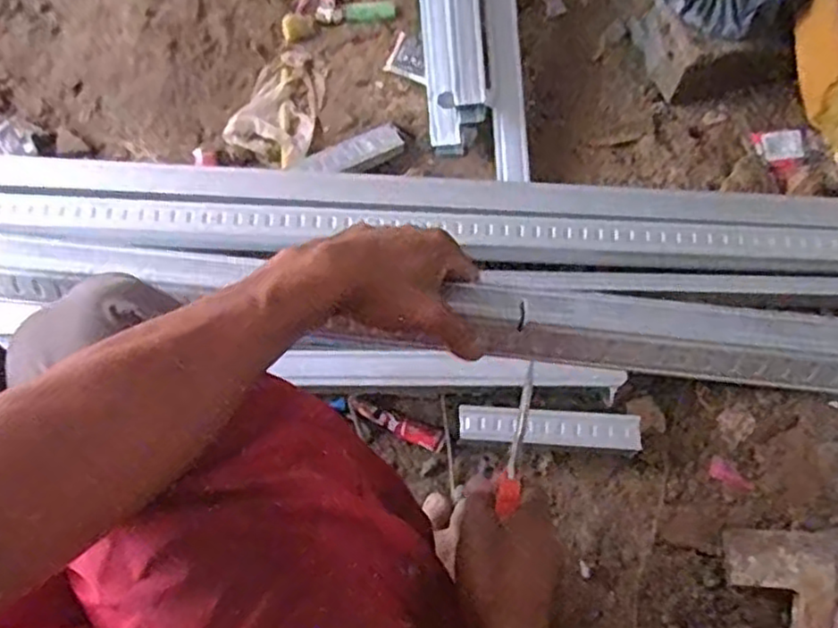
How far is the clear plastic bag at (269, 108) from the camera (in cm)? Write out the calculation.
Endpoints: (307, 51), (236, 156)
Physical span ~ 15.7 cm
Span in pixels = sqrt((307 - 236)**2 + (156 - 51)**2) = 127 px
Focal length ~ 710 px
Distance from the camera = focal length * physical span / span in pixels = 710 * 15.7 / 127 = 87.8 cm
